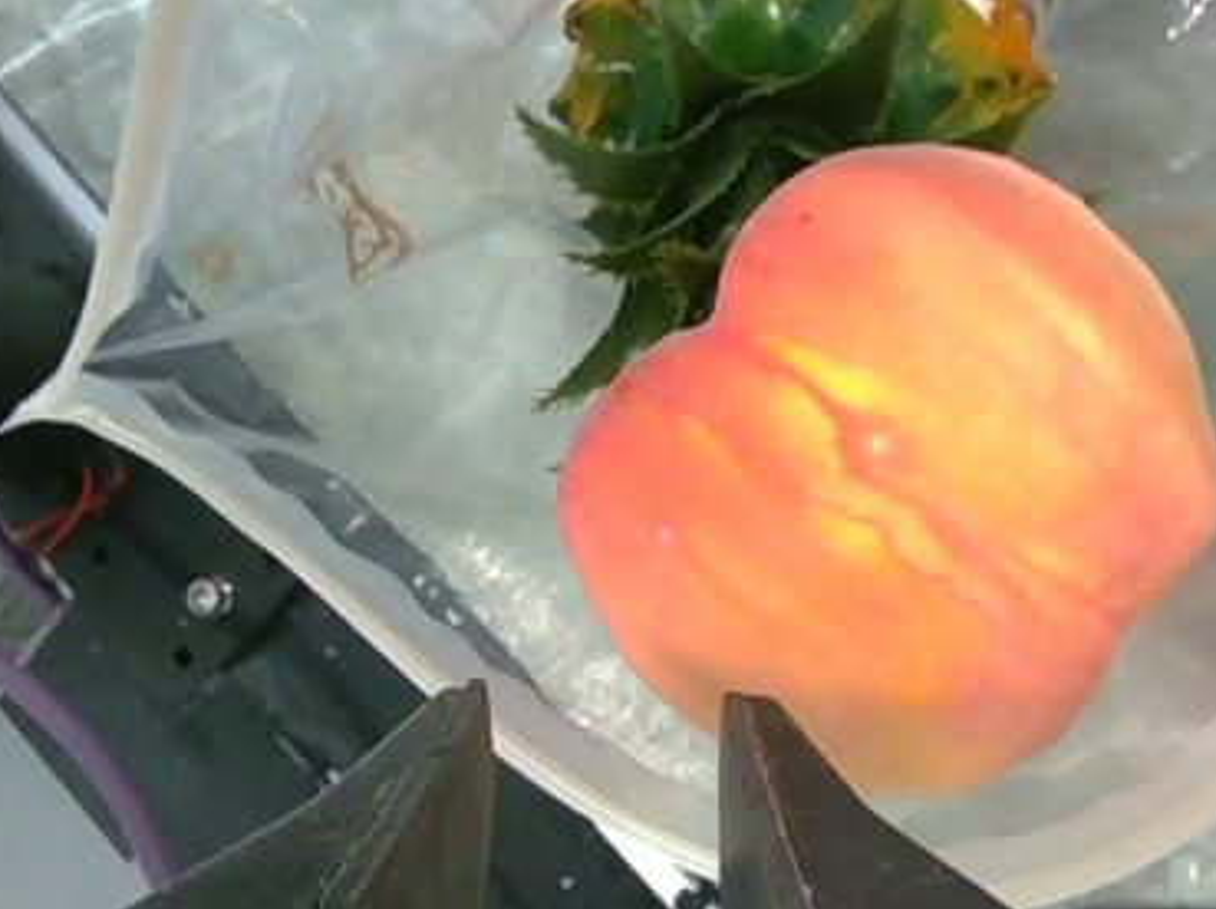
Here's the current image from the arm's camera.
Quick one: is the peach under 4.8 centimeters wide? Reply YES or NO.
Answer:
NO
